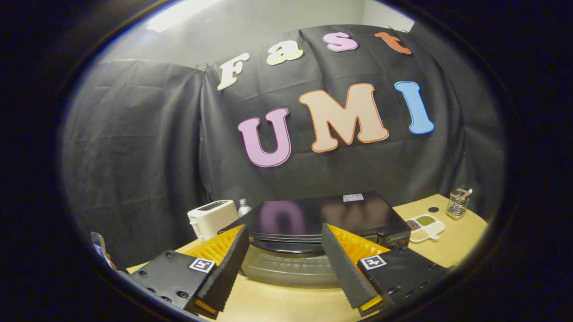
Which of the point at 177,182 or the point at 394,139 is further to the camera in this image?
the point at 177,182

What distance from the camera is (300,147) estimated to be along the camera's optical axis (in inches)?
27.32

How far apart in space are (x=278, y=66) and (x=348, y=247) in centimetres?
94.0

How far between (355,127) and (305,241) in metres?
0.574

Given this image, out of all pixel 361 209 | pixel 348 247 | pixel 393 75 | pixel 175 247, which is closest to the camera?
pixel 348 247

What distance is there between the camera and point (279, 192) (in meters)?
0.751

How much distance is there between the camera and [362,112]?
580 mm

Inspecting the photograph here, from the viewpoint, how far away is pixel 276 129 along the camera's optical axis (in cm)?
72.5

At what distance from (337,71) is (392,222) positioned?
2.490 feet

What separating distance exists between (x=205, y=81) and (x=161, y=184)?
3.065 ft

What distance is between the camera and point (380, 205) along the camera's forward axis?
258mm

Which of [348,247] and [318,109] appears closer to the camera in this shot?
[348,247]

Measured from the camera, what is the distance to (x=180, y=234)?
65.5cm

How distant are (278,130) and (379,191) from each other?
23.19 inches

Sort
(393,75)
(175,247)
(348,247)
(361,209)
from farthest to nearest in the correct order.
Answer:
1. (175,247)
2. (393,75)
3. (361,209)
4. (348,247)

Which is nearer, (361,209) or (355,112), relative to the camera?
(361,209)

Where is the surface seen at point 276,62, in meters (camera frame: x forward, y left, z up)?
(0.717, 0.059, 0.674)

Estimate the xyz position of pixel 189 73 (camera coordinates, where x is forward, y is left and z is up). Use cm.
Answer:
(83.1, 79.0, 82.9)

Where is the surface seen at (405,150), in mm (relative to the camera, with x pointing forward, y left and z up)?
(529, -542, 59)

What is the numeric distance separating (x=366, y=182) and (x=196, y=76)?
1.460 m

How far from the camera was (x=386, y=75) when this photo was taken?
1.673 feet

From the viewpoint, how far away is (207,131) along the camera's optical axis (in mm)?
885

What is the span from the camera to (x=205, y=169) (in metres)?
0.884
